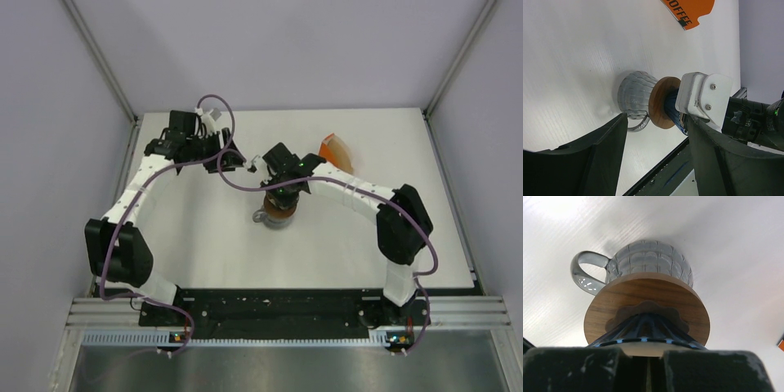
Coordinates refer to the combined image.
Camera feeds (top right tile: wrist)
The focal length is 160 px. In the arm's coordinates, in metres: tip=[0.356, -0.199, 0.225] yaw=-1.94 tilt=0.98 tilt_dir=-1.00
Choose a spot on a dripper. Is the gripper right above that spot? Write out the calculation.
Dripper: pixel (671, 108)
Going straight down, the gripper lands at: (587, 97)
Offset right in the picture ~ 0.093 m
Offset up in the picture ~ -0.013 m
Picture right, in the arm's axes = (cos(yaw), sin(yaw)) = (cos(-1.94), sin(-1.94)) = (-0.361, -0.933)
Picture up, in the arm's axes = (-sin(yaw), cos(yaw)) = (0.933, -0.361)
Move = offset right * picture right + offset up * picture up = 0.093 * (-0.361, -0.933) + (-0.013) * (0.933, -0.361) = (-0.046, -0.082) m
Target = tip + move = (0.356, -0.199) + (-0.046, -0.082) = (0.310, -0.281) m
Distance to move = sqrt((-0.046)**2 + (-0.082)**2) = 0.094 m
Lined up (within 0.02 m)? 0.094 >= 0.02, so no
